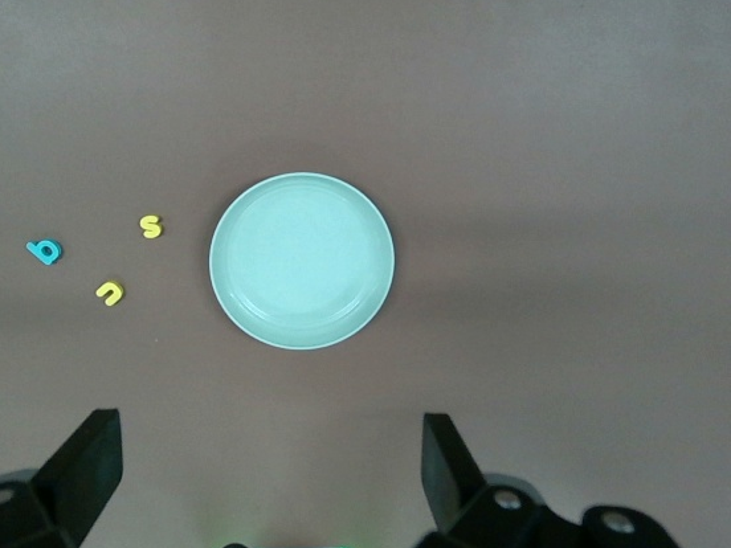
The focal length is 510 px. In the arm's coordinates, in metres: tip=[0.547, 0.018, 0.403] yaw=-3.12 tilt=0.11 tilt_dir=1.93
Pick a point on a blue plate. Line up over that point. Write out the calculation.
Blue plate: at (302, 258)
Spot straight below the gripper: (282, 211)
Gap right in the image: about 0.021 m
Gap up in the image: about -0.054 m
Image right, in the arm's axes = (cos(yaw), sin(yaw)) = (cos(-3.12), sin(-3.12)) = (-1.000, -0.022)
Image up, in the arm's axes = (-sin(yaw), cos(yaw)) = (0.022, -1.000)
Move = gap right * image right + gap up * image up = 0.021 * (-1.000, -0.022) + (-0.054) * (0.022, -1.000) = (-0.022, 0.054) m
New position = tip + move = (0.547, 0.018) + (-0.022, 0.054) = (0.525, 0.072) m
Length of the move = sqrt((-0.022)^2 + 0.054^2) = 0.058 m
Lined up to begin with (within 0.02 m)? 0.058 >= 0.02, so no
